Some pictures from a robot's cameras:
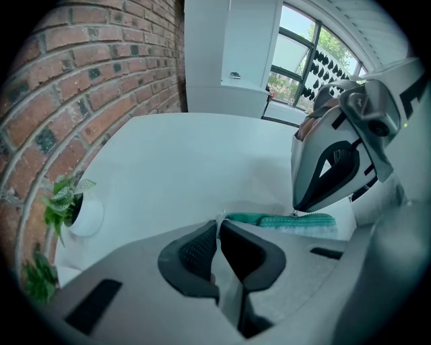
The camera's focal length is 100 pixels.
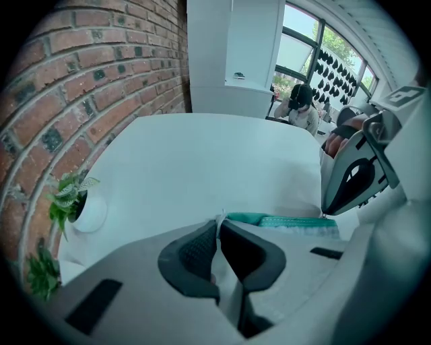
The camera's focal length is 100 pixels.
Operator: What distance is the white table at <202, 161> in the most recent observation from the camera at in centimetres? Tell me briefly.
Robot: Estimated at 16.6 cm.
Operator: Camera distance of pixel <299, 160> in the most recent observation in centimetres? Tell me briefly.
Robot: Roughly 17.8 cm from the viewpoint.
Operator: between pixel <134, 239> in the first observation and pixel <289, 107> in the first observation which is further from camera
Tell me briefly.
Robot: Pixel <289, 107> in the first observation is further.
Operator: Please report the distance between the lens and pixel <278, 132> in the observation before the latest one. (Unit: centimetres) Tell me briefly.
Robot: 24.5 cm.
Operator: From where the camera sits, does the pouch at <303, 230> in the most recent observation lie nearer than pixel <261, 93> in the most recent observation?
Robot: yes
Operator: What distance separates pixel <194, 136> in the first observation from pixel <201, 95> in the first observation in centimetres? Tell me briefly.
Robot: About 64.2 cm, straight-line.
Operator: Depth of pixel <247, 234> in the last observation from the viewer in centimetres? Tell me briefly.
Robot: That's 7.2 cm.
